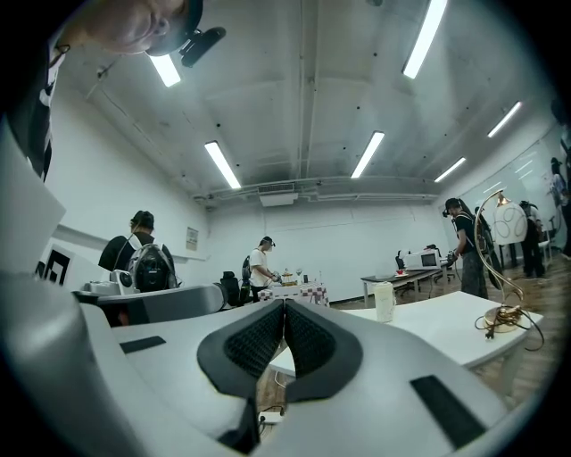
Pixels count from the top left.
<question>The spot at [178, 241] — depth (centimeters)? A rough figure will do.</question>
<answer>approximately 248 centimeters</answer>
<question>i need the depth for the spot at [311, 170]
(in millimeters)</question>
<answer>approximately 3480 millimeters</answer>
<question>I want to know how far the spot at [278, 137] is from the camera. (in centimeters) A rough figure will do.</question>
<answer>approximately 226 centimeters</answer>
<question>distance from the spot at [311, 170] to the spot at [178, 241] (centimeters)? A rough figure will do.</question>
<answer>approximately 374 centimeters</answer>
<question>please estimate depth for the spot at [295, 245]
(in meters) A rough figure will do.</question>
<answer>approximately 3.50 meters</answer>
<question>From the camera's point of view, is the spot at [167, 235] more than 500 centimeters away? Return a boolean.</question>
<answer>false</answer>
